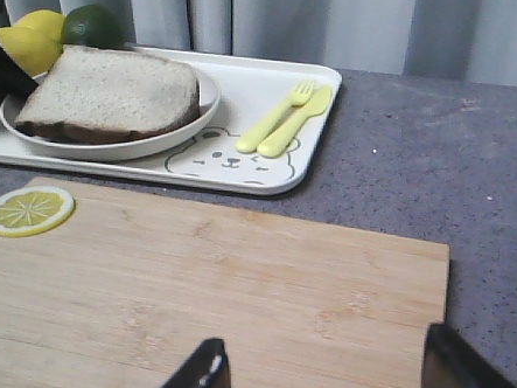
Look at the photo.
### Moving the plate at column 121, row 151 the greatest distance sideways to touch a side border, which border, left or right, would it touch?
Right

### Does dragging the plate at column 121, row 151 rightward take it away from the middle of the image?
No

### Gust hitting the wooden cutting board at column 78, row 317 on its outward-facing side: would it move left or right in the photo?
Right

